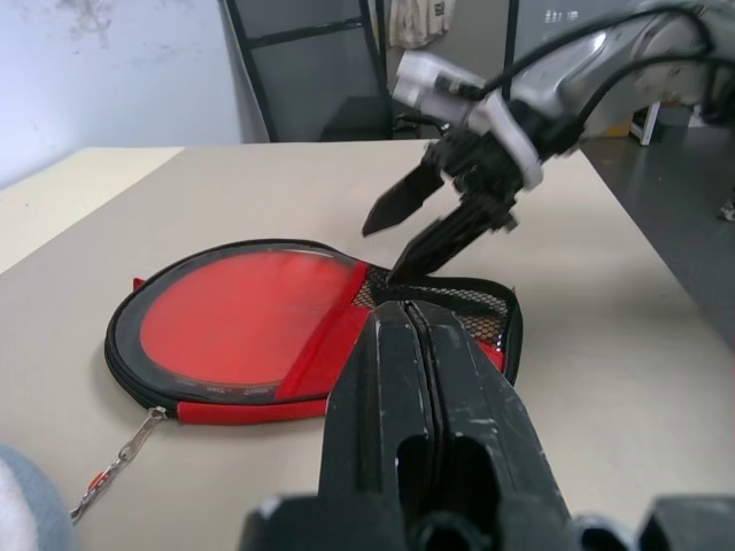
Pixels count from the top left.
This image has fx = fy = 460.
Q: camera to the glossy red round @ [247, 316] distance pls
Answer "NOT_FOUND" if you can't see it.
A: 32.2 centimeters.
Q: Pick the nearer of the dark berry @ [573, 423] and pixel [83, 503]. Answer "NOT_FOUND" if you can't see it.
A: NOT_FOUND
